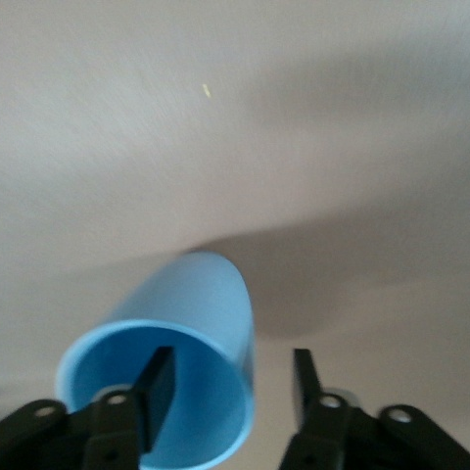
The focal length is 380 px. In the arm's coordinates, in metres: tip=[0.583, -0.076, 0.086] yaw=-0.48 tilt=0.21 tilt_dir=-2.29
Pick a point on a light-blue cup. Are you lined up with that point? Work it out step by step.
Light-blue cup: pixel (200, 304)
Where the gripper would land: (247, 296)
Gap right in the picture ≈ -0.013 m
Gap up in the picture ≈ 0.035 m (measured parallel to the ground, though from here the point appears below the landing spot)
Picture right, in the arm's axes = (cos(yaw), sin(yaw)) = (cos(-0.48), sin(-0.48)) = (0.887, -0.462)
Picture up, in the arm's axes = (-sin(yaw), cos(yaw)) = (0.462, 0.887)
Move = gap right × picture right + gap up × picture up = -0.013 × (0.887, -0.462) + 0.035 × (0.462, 0.887) = (0.005, 0.037) m
New position = tip + move = (0.583, -0.076) + (0.005, 0.037) = (0.588, -0.039) m
Distance to move = √(0.005² + 0.037²) = 0.037 m
Lined up (within 0.02 m)? 0.037 ≥ 0.02, so no
